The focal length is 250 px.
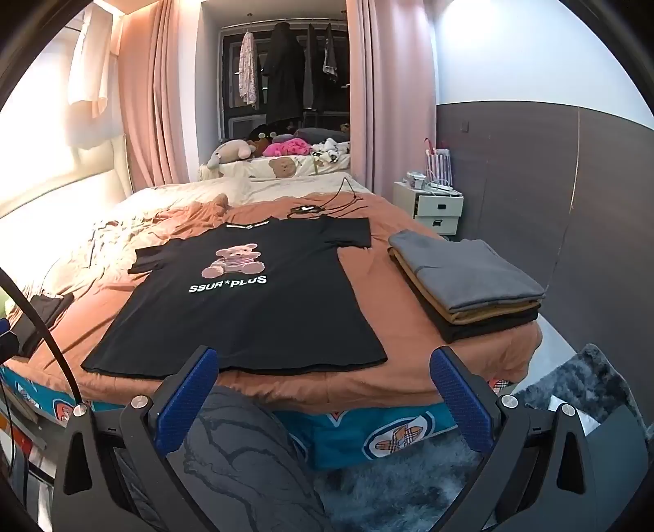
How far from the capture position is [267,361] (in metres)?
0.338

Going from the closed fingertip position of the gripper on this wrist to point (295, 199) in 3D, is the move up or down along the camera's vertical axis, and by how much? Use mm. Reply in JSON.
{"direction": "up", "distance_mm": 408}

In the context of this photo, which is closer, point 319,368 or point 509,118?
point 319,368

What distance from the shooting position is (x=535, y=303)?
1.234 ft

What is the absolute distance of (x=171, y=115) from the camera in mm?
1380

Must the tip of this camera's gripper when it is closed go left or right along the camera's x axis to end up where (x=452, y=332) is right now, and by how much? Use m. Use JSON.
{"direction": "right", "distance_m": 0.193}

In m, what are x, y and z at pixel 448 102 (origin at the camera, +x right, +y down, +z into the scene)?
(0.955, -1.360, 1.584)

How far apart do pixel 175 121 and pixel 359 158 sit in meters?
1.445

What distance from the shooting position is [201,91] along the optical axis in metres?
1.577

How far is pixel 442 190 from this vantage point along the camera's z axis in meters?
1.683

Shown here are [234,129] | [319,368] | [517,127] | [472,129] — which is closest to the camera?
[319,368]

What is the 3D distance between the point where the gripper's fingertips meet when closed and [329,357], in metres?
0.235

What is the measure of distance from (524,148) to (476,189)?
1.750 feet

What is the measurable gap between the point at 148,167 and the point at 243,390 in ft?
6.479

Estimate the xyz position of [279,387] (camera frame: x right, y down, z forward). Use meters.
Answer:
(-0.063, 0.148, 0.313)

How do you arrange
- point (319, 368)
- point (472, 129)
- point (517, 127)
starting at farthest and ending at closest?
point (472, 129)
point (517, 127)
point (319, 368)

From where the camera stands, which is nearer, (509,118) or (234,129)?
(509,118)

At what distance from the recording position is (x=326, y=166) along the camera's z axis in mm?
1921

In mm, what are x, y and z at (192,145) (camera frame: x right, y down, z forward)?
(-1059, -998, 1658)

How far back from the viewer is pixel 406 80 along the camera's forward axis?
153.4 centimetres

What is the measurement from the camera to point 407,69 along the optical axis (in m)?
1.484

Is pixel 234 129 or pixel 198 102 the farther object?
pixel 234 129

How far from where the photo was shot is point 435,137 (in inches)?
71.02

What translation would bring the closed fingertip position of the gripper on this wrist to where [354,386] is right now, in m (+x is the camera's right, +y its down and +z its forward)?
(0.034, 0.115, 0.198)

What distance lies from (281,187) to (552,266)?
1.675 meters

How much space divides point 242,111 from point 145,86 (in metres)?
1.273

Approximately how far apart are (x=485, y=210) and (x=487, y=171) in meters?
0.269
